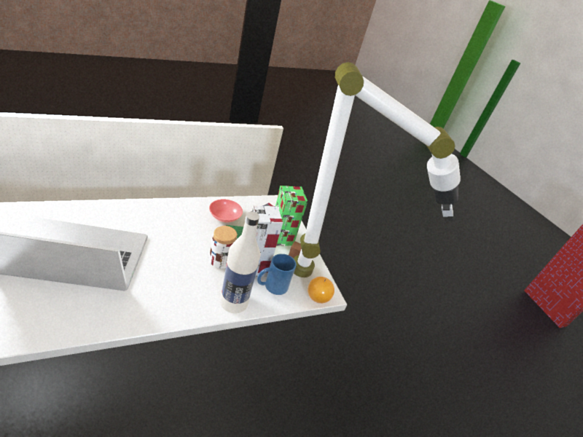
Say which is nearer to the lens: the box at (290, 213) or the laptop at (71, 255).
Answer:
laptop
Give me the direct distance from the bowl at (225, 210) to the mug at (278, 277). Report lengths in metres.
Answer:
0.38
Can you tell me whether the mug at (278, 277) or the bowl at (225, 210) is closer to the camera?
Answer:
mug
